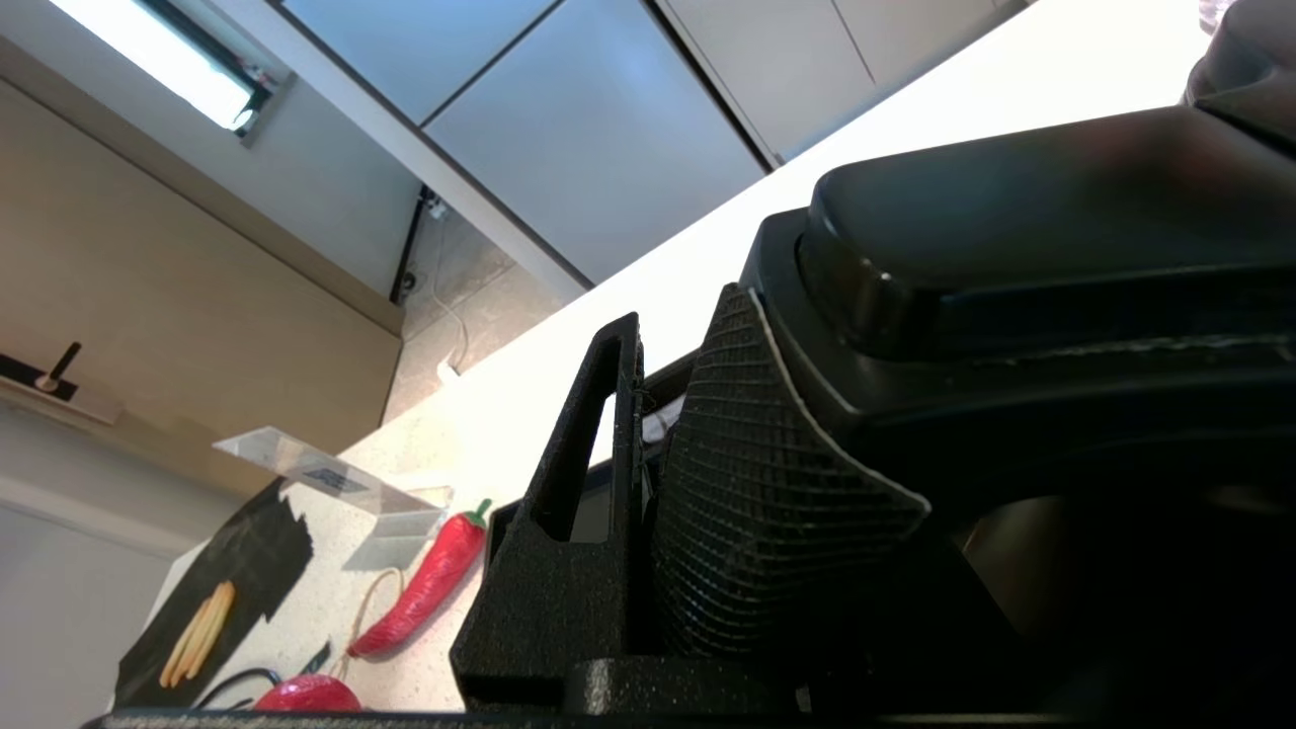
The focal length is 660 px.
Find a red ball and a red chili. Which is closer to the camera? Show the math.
Red ball: at (312, 692), depth ≈ 44.1 cm
Red chili: at (461, 538), depth ≈ 48.7 cm
Depths: 44.1 < 48.7
Closer: red ball
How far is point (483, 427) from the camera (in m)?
0.598
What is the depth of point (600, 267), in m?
2.007
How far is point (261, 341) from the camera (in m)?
2.622
